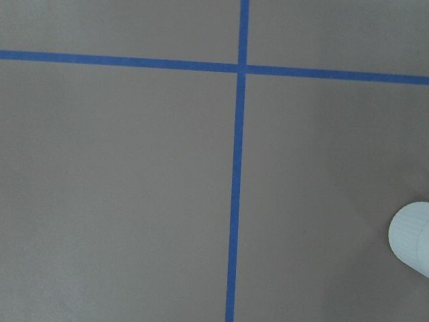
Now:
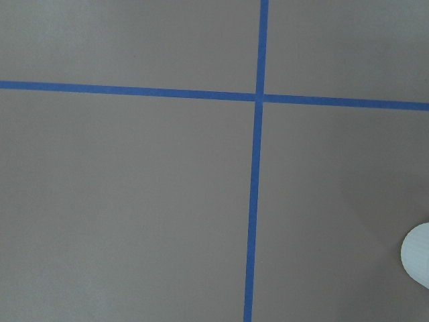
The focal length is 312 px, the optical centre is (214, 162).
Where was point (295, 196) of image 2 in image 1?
[280, 175]
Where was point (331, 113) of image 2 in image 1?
[319, 86]
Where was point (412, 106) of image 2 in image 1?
[403, 80]
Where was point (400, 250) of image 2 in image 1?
[388, 231]
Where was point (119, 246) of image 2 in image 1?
[90, 231]
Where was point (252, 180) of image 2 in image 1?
[234, 158]
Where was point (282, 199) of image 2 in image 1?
[266, 179]
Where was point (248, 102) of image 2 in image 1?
[229, 73]
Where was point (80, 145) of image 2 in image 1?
[43, 121]
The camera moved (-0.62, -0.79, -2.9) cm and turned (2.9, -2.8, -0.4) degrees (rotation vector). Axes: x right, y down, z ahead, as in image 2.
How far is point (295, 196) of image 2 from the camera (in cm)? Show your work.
In image 1: (280, 175)
Lens distortion: small
Corrected for the turn = (280, 175) rotated by (-2.9, 2.8, 0.4) degrees = (296, 192)
Disparity in y = 192 - 196 = -4 px, too small to triangulate
Estimated depth ≈ 38.1 cm
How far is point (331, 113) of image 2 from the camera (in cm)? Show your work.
In image 1: (319, 86)
Lens distortion: small
Corrected for the turn = (319, 86) rotated by (-2.9, 2.8, 0.4) degrees = (335, 102)
Disparity in y = 102 - 113 = -11 px
Pixels from centre = 102 - 162 = -60 px
Depth = (focal length · move down - pixels from centre · move ahead) / disparity = (312 · (-0.79) - (-60) · (-2.9)) / (-11) = (-246.48 - 174) / (-11) = -420.48 / (-11) = 38.2 cm
